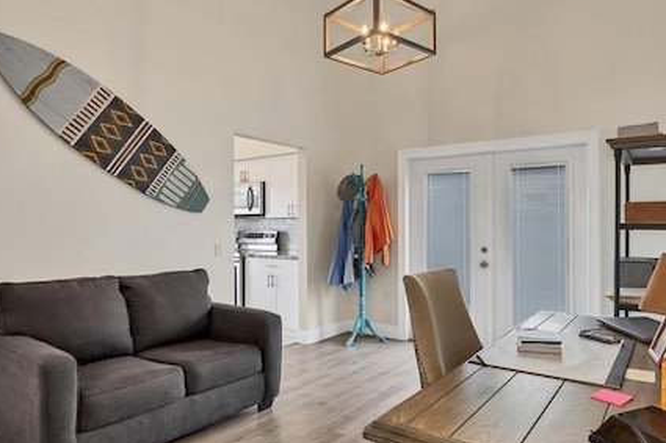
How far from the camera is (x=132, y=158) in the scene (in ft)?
10.8

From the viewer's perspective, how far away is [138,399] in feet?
7.59

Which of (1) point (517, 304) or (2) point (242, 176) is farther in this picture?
(2) point (242, 176)

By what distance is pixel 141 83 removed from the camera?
3.39 meters

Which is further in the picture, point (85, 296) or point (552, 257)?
point (552, 257)

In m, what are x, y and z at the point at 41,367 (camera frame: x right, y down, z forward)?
(-1.21, 0.62, 2.04)

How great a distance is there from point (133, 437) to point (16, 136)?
1.85 m

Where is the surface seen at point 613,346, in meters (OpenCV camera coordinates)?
(1.03, 0.46, 1.49)

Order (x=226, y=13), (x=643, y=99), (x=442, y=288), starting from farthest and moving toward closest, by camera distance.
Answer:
(x=226, y=13) > (x=643, y=99) > (x=442, y=288)

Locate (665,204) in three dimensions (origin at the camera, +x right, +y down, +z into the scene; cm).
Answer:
(159, -8, 193)

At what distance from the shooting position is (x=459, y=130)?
4.39m

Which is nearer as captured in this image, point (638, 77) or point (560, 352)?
point (560, 352)

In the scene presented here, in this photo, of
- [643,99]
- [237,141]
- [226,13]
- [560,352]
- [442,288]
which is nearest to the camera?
[560,352]

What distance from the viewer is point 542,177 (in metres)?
3.90

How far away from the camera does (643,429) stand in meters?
0.75

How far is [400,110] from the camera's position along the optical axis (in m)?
4.84

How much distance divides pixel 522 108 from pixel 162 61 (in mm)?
3063

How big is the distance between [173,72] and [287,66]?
1.22m

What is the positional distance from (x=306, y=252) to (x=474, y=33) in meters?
2.79

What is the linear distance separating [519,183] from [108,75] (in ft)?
11.2

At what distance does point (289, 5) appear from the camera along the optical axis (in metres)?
4.47

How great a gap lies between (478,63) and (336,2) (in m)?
1.80

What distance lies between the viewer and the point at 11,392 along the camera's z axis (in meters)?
2.21
